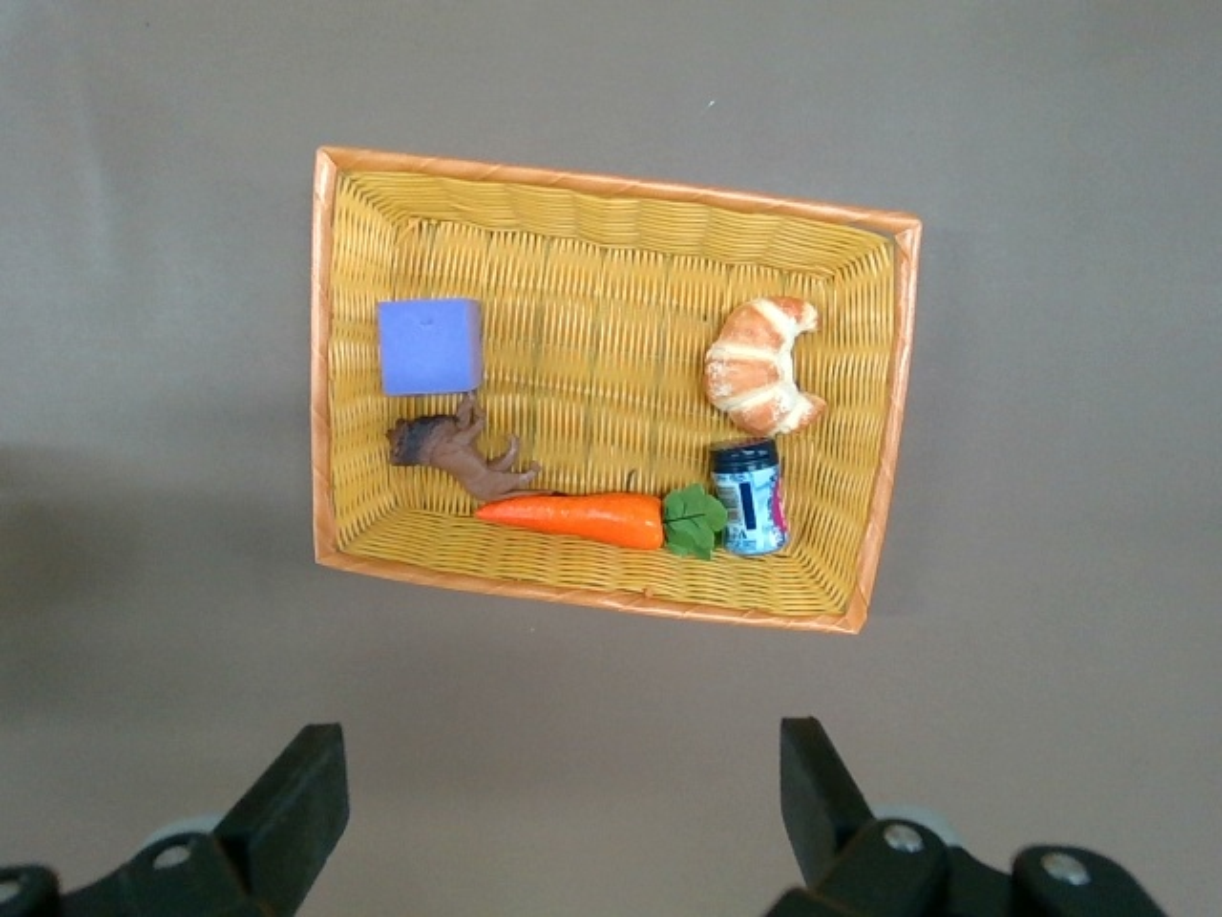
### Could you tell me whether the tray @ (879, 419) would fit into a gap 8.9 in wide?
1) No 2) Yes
1

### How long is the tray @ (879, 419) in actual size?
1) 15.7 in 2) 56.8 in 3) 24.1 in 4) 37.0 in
1

